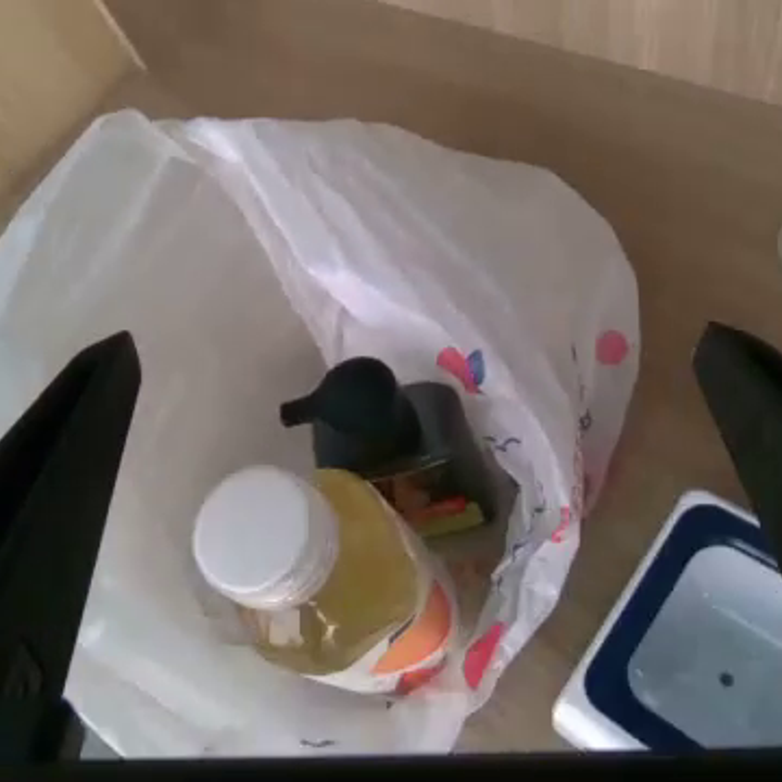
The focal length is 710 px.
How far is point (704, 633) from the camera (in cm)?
26.2
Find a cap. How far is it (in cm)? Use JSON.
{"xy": [266, 533], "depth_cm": 19.9}
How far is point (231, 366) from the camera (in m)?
0.425
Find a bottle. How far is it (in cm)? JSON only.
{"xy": [305, 550], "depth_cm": 19.5}
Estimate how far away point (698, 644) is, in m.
0.262
